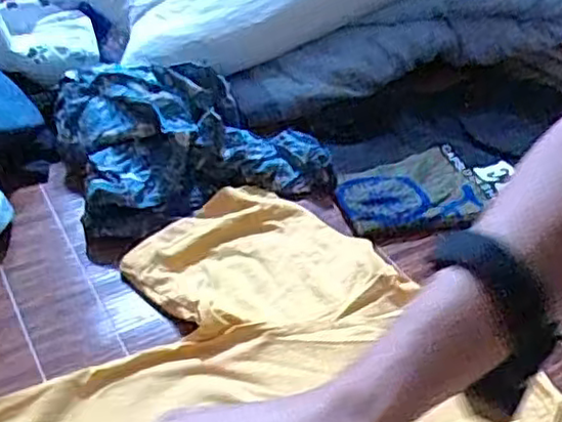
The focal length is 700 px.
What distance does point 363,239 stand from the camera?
619mm

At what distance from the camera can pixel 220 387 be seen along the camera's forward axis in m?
0.512

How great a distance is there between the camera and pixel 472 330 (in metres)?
0.325

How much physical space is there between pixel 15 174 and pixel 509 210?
0.493 m

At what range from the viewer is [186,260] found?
0.608 meters

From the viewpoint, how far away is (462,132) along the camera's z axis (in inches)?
29.85

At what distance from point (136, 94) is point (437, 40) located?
360 millimetres

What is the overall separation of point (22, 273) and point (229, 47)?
1.044 feet

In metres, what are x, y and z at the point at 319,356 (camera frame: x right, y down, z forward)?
(0.030, 0.112, 0.533)

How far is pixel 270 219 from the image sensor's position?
2.126ft

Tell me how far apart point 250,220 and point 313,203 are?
2.80 inches

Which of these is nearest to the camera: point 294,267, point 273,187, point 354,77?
point 294,267

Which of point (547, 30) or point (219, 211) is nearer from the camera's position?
point (219, 211)

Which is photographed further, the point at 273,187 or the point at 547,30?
the point at 547,30

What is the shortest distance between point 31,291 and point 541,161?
42.0cm

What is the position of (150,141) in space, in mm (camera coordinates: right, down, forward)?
(-123, -65, 658)

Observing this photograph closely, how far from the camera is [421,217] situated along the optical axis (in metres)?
0.646

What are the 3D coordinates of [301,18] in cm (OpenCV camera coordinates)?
(2.2, -20.8, 75.5)

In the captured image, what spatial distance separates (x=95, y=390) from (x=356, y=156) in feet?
1.133

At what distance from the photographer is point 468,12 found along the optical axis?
0.805 meters

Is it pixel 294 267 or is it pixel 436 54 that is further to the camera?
pixel 436 54

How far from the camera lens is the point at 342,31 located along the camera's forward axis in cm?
77.3

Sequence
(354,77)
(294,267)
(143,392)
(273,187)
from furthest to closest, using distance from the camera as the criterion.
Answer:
(354,77)
(273,187)
(294,267)
(143,392)
